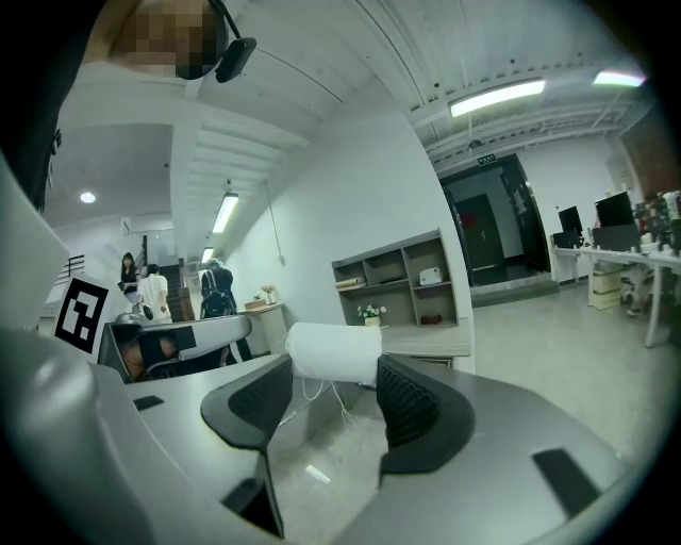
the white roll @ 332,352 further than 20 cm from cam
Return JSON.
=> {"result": false}
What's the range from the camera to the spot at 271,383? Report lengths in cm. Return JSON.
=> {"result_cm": 8}
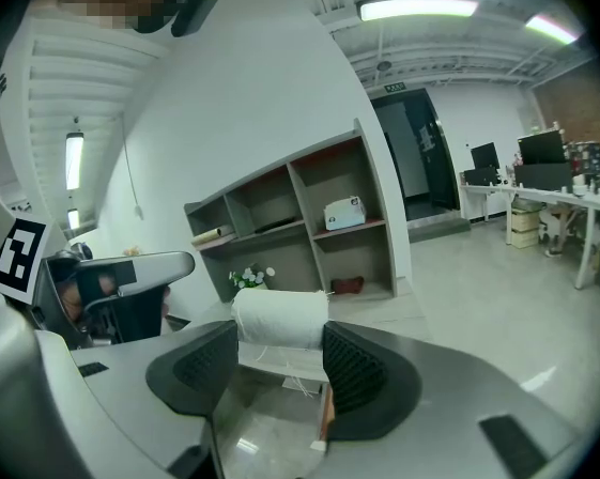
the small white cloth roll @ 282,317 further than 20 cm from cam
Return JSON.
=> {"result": false}
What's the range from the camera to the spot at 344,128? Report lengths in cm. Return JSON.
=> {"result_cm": 53}
